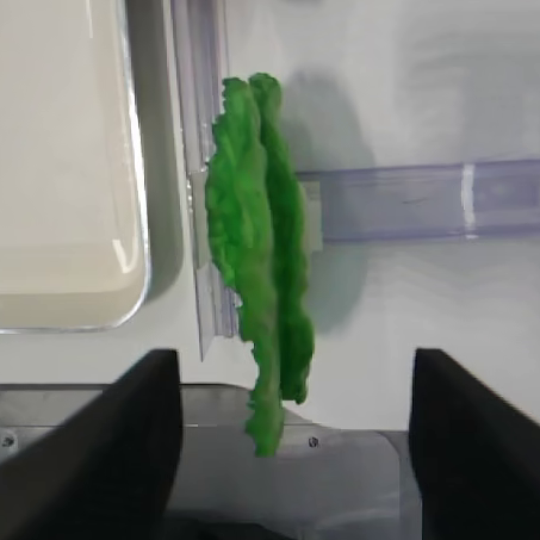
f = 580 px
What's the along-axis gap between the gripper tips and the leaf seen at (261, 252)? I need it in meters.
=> 0.030
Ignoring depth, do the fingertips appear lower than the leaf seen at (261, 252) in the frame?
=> yes
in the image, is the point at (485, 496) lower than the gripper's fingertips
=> yes
